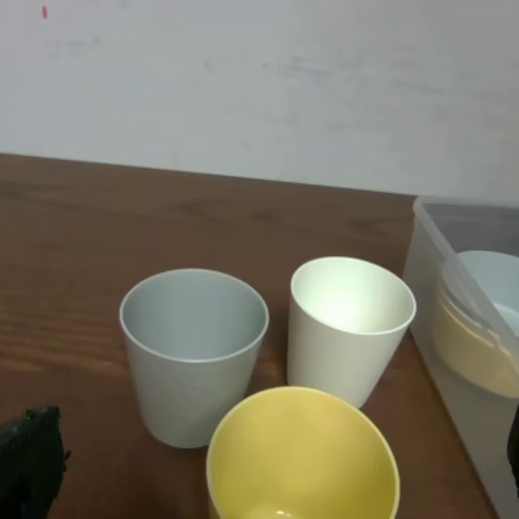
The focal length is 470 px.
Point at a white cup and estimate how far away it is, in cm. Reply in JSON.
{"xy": [352, 300], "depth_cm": 32.1}
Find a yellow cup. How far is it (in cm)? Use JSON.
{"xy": [300, 462], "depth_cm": 22.6}
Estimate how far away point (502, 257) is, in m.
0.378
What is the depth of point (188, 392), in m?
0.236
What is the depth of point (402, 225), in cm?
55.4
